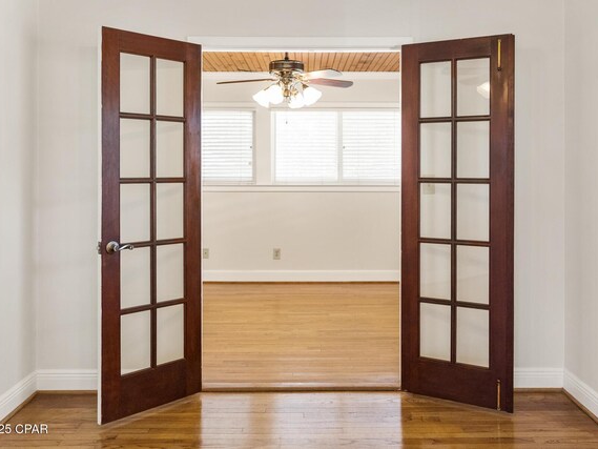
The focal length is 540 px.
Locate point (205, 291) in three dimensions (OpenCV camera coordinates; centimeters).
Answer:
(-117, 84, 674)

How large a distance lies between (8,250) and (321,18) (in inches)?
92.9

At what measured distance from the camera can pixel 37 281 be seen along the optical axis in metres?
3.42

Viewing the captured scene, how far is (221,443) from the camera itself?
2750 millimetres

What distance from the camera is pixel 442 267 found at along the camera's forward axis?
3.33 meters

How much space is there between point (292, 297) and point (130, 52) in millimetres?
3977

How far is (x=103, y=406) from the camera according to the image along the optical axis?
297 centimetres

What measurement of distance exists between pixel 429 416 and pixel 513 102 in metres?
1.85

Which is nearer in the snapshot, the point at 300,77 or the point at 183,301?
the point at 183,301

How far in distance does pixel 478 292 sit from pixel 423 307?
1.17ft

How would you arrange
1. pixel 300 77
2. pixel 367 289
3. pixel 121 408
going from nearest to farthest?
pixel 121 408 → pixel 300 77 → pixel 367 289

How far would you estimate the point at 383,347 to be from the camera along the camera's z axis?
4.38 meters

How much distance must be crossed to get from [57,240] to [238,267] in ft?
12.9

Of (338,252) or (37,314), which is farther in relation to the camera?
(338,252)

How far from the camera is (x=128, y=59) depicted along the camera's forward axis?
3069mm

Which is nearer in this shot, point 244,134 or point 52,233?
point 52,233

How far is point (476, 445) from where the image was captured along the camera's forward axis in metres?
2.69

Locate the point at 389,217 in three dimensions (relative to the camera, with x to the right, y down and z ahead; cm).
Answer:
(122, -10, 727)

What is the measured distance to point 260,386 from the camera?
3.51 meters

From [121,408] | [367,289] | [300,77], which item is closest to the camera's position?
[121,408]

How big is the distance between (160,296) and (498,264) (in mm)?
2019

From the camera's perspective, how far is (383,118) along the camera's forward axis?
737 cm

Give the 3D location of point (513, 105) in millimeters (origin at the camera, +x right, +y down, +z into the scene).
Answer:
(1221, -676, 3042)
